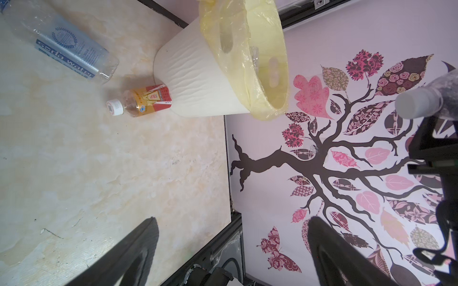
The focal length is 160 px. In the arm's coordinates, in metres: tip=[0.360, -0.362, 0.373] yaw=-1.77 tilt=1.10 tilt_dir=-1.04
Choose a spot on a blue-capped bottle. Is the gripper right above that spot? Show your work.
Blue-capped bottle: at (70, 40)
Spot straight below the gripper: (66, 187)
Offset right in the picture ≈ -0.035 m, after correcting for the viewing angle (in raw pixels, the point is right of the landing spot)
Offset up in the picture ≈ 0.224 m
Picture right, in the arm's axes = (cos(yaw), sin(yaw)) = (cos(-1.77), sin(-1.77)) = (-0.198, -0.980)
Picture up, in the arm's axes = (-sin(yaw), cos(yaw)) = (0.980, -0.198)
Move = offset right × picture right + offset up × picture up = -0.035 × (-0.198, -0.980) + 0.224 × (0.980, -0.198) = (0.226, -0.010) m
New position = tip + move = (0.360, -0.362) + (0.226, -0.010) = (0.586, -0.372) m
Length of the move = √(0.226² + (-0.010)²) = 0.226 m
Lined up (within 0.02 m)? 0.226 ≥ 0.02, so no
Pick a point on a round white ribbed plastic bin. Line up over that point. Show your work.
Round white ribbed plastic bin: at (186, 68)
Spot straight below the gripper: (66, 187)
Offset right in the picture ≈ 0.133 m
Offset up in the picture ≈ 0.233 m
Picture right, in the arm's axes = (cos(yaw), sin(yaw)) = (cos(-1.77), sin(-1.77)) = (-0.198, -0.980)
Picture up, in the arm's axes = (-sin(yaw), cos(yaw)) = (0.980, -0.198)
Move = offset right × picture right + offset up × picture up = 0.133 × (-0.198, -0.980) + 0.233 × (0.980, -0.198) = (0.202, -0.176) m
New position = tip + move = (0.360, -0.362) + (0.202, -0.176) = (0.562, -0.538) m
Length of the move = √(0.202² + (-0.176)²) = 0.268 m
Lined up already (within 0.02 m)? 0.268 ≥ 0.02, so no
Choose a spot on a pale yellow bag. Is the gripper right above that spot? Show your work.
Pale yellow bag: at (240, 26)
Spot straight below the gripper: (66, 187)
Offset right in the picture ≈ 0.109 m
Offset up in the picture ≈ 0.236 m
Picture right, in the arm's axes = (cos(yaw), sin(yaw)) = (cos(-1.77), sin(-1.77)) = (-0.198, -0.980)
Picture up, in the arm's axes = (-sin(yaw), cos(yaw)) = (0.980, -0.198)
Move = offset right × picture right + offset up × picture up = 0.109 × (-0.198, -0.980) + 0.236 × (0.980, -0.198) = (0.210, -0.154) m
New position = tip + move = (0.360, -0.362) + (0.210, -0.154) = (0.570, -0.516) m
Length of the move = √(0.210² + (-0.154)²) = 0.260 m
Lined up (within 0.02 m)? 0.260 ≥ 0.02, so no
